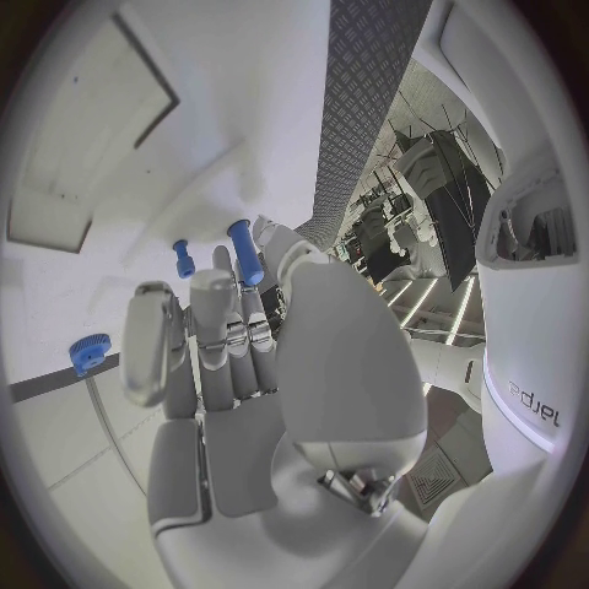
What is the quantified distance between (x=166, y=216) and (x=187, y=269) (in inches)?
1.33

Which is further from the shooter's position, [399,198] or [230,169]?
[399,198]

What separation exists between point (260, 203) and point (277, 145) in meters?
0.048

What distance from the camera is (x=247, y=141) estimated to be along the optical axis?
0.228 feet

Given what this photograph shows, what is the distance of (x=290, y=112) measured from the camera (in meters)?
0.065

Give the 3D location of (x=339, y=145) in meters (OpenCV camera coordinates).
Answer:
(0.043, -0.102, 0.117)

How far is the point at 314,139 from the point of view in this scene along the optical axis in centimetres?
9.2

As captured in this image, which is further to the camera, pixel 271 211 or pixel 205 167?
pixel 271 211

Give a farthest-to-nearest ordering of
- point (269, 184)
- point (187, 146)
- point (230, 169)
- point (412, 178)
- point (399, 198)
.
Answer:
point (399, 198) → point (412, 178) → point (269, 184) → point (230, 169) → point (187, 146)

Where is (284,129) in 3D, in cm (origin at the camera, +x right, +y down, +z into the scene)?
(-0.3, -7.2, 7.4)

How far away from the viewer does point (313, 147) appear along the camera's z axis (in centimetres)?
9.9

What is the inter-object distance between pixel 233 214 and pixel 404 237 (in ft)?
9.317

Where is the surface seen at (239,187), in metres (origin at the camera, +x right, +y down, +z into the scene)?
(-0.032, -0.055, 0.096)

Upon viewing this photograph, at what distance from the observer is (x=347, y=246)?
325.8 centimetres

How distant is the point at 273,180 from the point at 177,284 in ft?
0.417

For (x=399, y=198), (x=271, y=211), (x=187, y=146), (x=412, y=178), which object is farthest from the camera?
(x=399, y=198)

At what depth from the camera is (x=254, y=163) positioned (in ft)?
0.282

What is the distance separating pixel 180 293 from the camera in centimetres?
17.6

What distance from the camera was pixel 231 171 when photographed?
0.265 ft

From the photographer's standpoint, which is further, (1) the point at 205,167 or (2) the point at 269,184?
(2) the point at 269,184

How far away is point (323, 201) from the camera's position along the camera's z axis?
0.207 meters

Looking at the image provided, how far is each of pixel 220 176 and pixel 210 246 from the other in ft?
0.218

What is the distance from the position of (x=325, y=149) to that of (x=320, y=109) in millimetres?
48
